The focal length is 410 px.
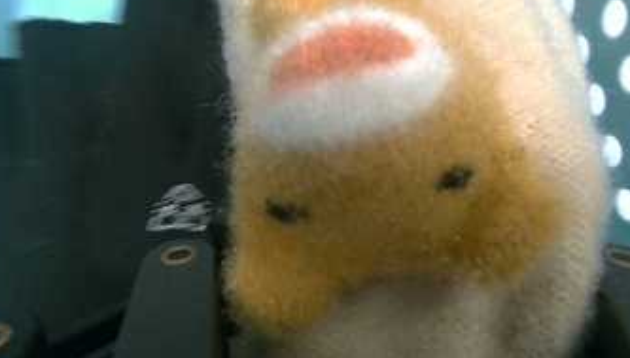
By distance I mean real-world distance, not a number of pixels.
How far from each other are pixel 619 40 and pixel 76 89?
15.2cm

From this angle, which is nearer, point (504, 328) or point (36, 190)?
point (504, 328)

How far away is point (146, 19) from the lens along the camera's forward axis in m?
0.140

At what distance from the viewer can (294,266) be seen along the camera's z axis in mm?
65

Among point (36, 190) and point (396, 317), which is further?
point (36, 190)

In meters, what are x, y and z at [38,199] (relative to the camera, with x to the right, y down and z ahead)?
(-0.082, 0.006, 0.129)

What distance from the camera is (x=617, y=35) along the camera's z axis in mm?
96

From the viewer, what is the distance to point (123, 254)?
10.8cm

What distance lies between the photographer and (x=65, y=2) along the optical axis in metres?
0.181

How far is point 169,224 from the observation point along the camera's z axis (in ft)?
0.378

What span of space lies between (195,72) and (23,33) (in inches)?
2.21

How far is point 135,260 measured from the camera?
0.104 m

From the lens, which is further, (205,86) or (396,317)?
(205,86)

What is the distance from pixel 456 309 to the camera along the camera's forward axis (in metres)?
0.064

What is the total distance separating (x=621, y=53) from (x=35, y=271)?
16.5cm

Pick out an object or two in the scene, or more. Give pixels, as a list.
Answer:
- fuzzy orange-and-cream plush toy [403,207]

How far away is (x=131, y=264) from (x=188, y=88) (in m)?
0.058

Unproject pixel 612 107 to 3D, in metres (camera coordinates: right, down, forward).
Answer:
(0.077, -0.019, 0.101)
